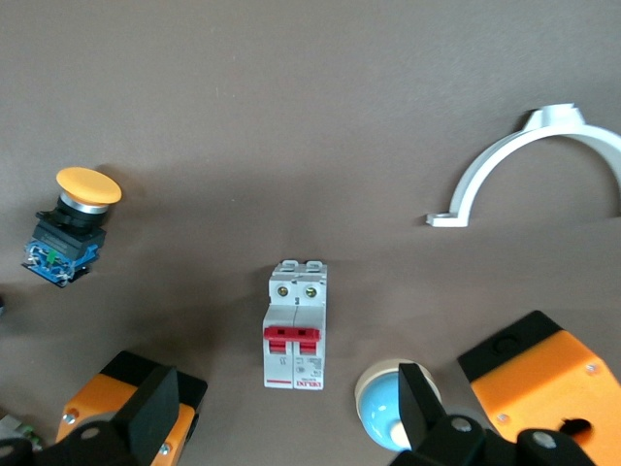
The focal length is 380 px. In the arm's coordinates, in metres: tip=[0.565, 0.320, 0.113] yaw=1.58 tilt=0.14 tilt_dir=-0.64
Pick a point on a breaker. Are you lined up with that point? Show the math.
Breaker: at (294, 322)
Spot straight below the gripper: (302, 311)
Error right in the picture ≈ -0.004 m
Error up in the picture ≈ -0.004 m
Picture right, in the arm's axes = (cos(yaw), sin(yaw)) = (cos(1.58), sin(1.58)) = (-0.009, 1.000)
Picture up, in the arm's axes = (-sin(yaw), cos(yaw)) = (-1.000, -0.009)
Move = error right × picture right + error up × picture up = -0.004 × (-0.009, 1.000) + (-0.004) × (-1.000, -0.009) = (0.004, -0.004) m
Target = tip + move = (0.565, 0.320) + (0.004, -0.004) = (0.569, 0.316) m
Length of the move = √(0.004² + (-0.004)²) = 0.006 m
Lined up (within 0.02 m)? 0.006 < 0.02, so yes
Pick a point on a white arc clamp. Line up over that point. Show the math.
White arc clamp: at (553, 120)
Spot straight below the gripper: (302, 311)
Error right in the picture ≈ 0.152 m
Error up in the picture ≈ 0.110 m
Picture right, in the arm's axes = (cos(yaw), sin(yaw)) = (cos(1.58), sin(1.58)) = (-0.009, 1.000)
Picture up, in the arm's axes = (-sin(yaw), cos(yaw)) = (-1.000, -0.009)
Move = error right × picture right + error up × picture up = 0.152 × (-0.009, 1.000) + 0.110 × (-1.000, -0.009) = (-0.111, 0.151) m
Target = tip + move = (0.565, 0.320) + (-0.111, 0.151) = (0.454, 0.471) m
Length of the move = √((-0.111)² + 0.151²) = 0.187 m
Lined up before moving (within 0.02 m)? 0.187 ≥ 0.02, so no
